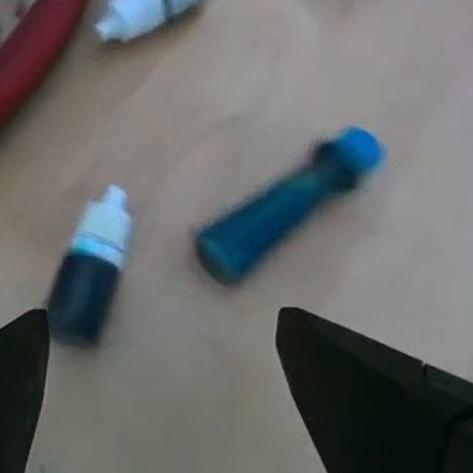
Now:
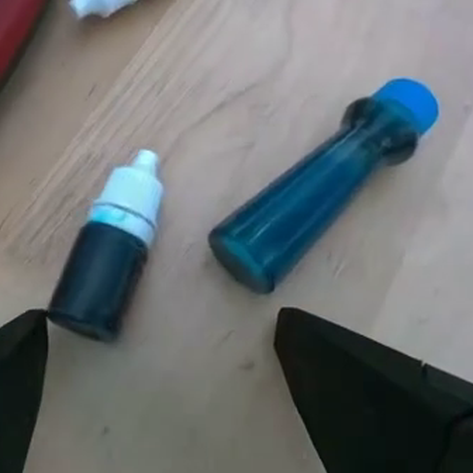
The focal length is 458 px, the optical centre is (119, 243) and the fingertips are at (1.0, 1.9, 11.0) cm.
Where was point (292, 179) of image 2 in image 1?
[262, 199]
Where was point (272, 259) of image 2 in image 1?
[241, 261]
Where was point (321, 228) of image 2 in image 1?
[281, 240]
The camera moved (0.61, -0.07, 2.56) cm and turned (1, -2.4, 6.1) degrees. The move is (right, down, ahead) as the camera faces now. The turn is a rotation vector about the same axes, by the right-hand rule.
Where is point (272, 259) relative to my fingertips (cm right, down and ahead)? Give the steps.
Match in image 1: (241, 261)
Lens distortion: small
Without the rotation = (241, 261) rotated by (-1, 2.4, -6.1) degrees = (264, 255)
Disparity in x = 264 − 272 = -8 px, too small to triangulate
Depth by eye ≈ 10.2 cm
Right of the camera = (x − centre x) × depth / focal length = (272 − 119) × 10.2 / 458 = 3.4 cm
Down from the camera = (y − centre y) × depth / focal length = (259 − 243) × 10.2 / 458 = 0.4 cm
Offset = (right, down, depth) − fingertips = (3.4, 0.4, 10.2) − (1.0, 1.9, 11.0) = (2.4, -1.5, -0.8) cm
Is that point where the fingertips would close? maybe
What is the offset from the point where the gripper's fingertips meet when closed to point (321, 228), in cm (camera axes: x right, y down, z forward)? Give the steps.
Match in image 1: (281, 240)
Lens distortion: small
Without the rotation = (281, 240) rotated by (-1, 2.4, -6.1) degrees = (302, 229)
Disparity in x = 302 − 321 = -19 px
Pixels from centre = 302 − 119 = 183 px
Depth = (focal length × move right − pixels from centre × move ahead) / disparity = (458 × 0.61 − 183 × 2.56) / (-19) = (279.38 − 468.48) / (-19) = -189.1 / (-19) = 10.0 cm
Right of the camera = (x − centre x) × depth / focal length = (321 − 119) × 10.0 / 458 = 4.4 cm
Down from the camera = (y − centre y) × depth / focal length = (228 − 243) × 10.0 / 458 = -0.3 cm
Offset = (right, down, depth) − fingertips = (4.4, -0.3, 10.0) − (1.0, 1.9, 11.0) = (3.4, -2.2, -1.0) cm
Is that point where the fingertips would close? no
